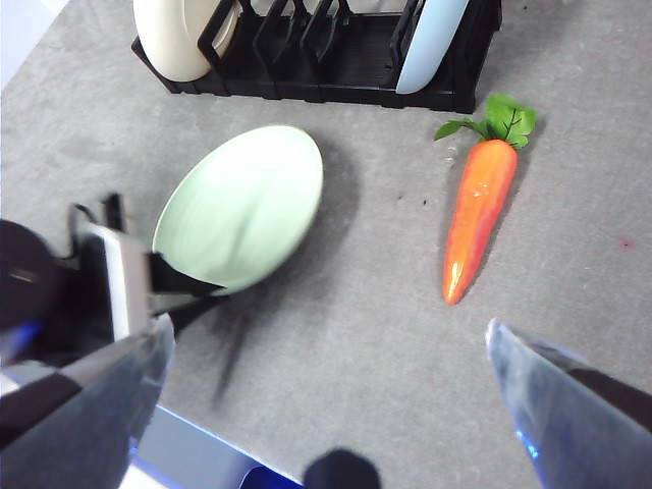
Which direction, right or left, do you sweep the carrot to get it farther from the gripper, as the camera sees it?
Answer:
right
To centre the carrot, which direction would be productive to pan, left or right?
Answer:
right
